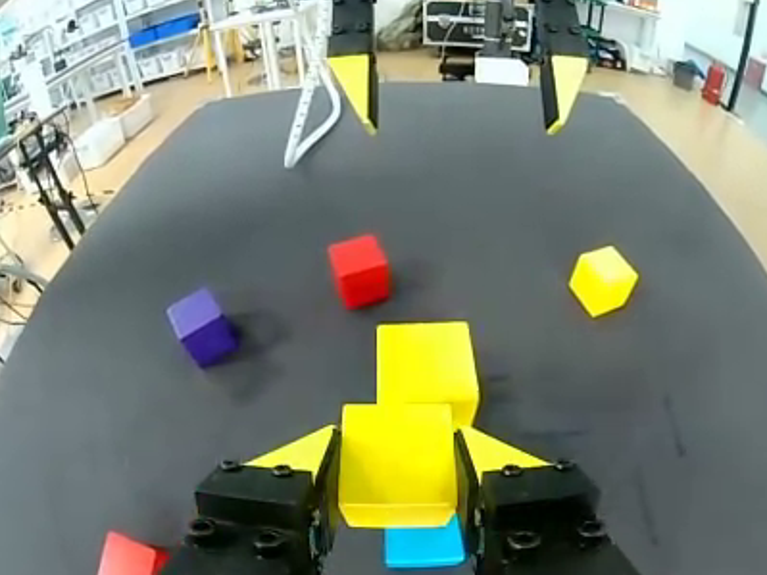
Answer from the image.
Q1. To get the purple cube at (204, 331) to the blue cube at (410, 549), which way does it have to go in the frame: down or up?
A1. down

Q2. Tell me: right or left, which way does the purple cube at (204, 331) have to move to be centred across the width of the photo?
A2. right

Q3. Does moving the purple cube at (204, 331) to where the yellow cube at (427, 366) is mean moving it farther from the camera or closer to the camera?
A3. closer

